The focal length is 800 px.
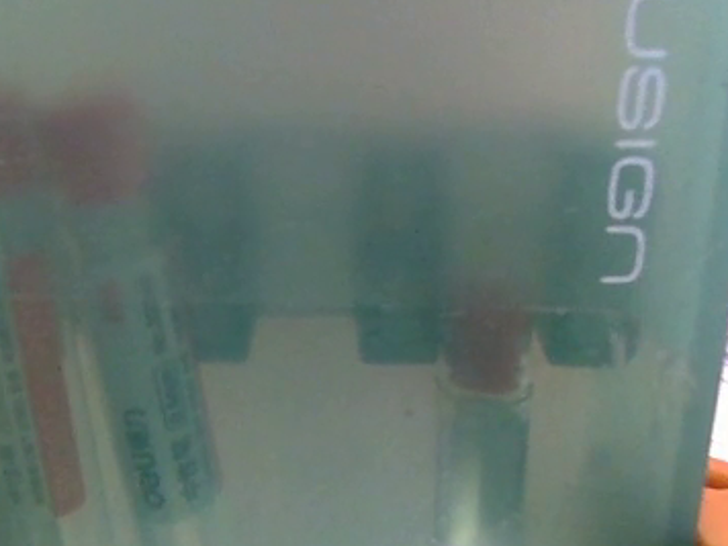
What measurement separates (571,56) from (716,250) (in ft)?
0.063

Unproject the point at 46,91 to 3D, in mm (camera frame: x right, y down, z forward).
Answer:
(-24, -14, 57)

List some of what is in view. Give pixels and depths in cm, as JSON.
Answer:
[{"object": "case", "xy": [281, 119], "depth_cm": 5.9}]

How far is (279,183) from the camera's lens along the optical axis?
60 mm

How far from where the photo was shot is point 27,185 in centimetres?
5.9

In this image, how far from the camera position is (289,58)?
0.187ft

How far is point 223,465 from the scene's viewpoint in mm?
68

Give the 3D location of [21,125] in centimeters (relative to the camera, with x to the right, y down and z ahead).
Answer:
(-2.6, -1.1, 5.7)

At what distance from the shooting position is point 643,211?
62mm

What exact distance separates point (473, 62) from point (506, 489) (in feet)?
0.115

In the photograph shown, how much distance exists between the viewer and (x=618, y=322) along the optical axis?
0.213 ft

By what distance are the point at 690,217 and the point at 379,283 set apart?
0.024m

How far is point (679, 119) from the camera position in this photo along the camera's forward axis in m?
0.060

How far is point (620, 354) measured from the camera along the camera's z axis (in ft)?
0.216

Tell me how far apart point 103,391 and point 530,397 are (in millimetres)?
35
